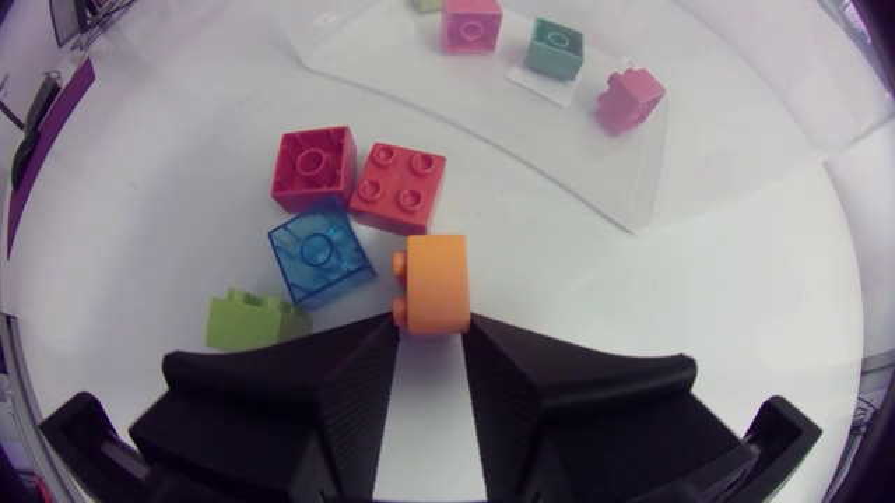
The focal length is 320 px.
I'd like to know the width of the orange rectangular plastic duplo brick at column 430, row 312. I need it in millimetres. Best guess: 20 mm.
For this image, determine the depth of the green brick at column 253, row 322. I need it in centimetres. Somewhere near 9.3 cm.
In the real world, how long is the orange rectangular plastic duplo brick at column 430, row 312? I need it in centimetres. Probably 3.1 cm.
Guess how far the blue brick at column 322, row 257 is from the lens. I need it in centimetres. It's about 11.3 cm away.
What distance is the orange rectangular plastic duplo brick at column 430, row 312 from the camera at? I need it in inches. Around 3.7 in.
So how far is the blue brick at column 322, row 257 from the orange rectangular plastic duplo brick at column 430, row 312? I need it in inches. Best guess: 1.8 in.
